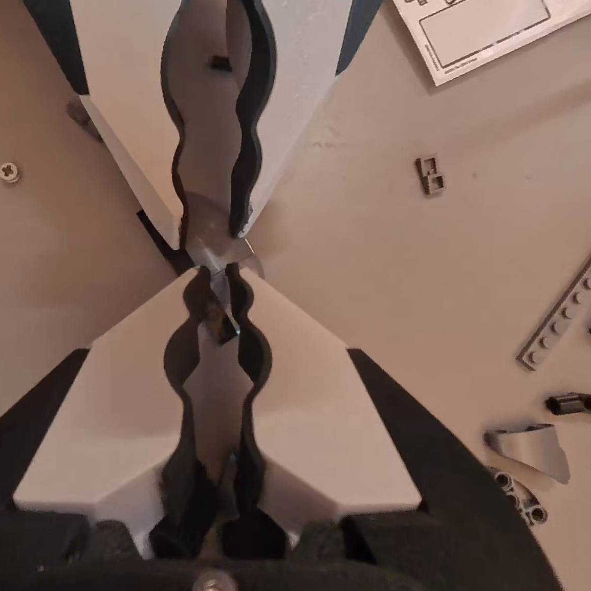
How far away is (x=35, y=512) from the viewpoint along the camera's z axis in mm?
54

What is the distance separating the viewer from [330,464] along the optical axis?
0.071 metres

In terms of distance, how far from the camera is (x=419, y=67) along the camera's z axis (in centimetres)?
20.2

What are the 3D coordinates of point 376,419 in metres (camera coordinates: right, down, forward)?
(0.014, 0.023, 0.081)

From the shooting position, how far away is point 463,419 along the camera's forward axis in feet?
0.599

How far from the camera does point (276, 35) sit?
0.105 meters

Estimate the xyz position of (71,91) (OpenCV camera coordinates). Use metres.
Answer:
(-0.097, -0.088, 0.164)

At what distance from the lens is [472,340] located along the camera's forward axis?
18.9cm

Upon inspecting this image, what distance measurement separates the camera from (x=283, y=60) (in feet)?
0.361

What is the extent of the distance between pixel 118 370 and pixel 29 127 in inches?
5.44

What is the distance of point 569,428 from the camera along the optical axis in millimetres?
192

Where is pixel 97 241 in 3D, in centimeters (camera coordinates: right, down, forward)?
(-8.3, -2.2, 15.8)

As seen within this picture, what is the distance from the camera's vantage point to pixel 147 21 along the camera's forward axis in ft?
0.300
